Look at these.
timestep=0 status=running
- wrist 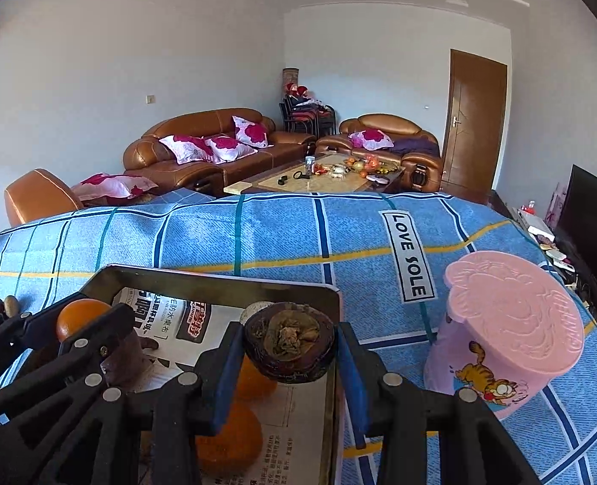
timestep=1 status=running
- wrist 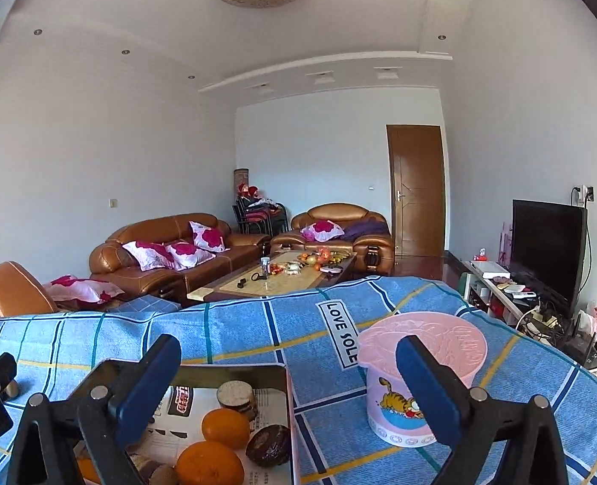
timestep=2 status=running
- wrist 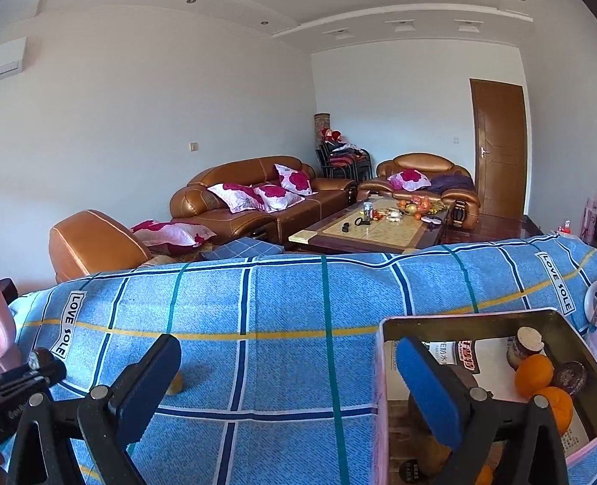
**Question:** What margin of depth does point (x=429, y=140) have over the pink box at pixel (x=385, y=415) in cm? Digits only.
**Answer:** 330

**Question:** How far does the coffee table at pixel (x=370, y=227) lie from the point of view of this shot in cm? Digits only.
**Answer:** 155

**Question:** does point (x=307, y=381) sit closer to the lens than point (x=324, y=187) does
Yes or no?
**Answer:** Yes.

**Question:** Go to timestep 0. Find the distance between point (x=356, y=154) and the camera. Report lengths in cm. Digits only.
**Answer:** 267

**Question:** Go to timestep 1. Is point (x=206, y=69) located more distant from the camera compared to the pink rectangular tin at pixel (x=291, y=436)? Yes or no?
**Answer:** Yes.

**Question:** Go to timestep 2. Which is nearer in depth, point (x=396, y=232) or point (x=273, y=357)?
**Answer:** point (x=273, y=357)

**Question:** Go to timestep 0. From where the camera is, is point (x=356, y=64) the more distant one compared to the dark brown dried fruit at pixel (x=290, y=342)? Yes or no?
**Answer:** Yes.

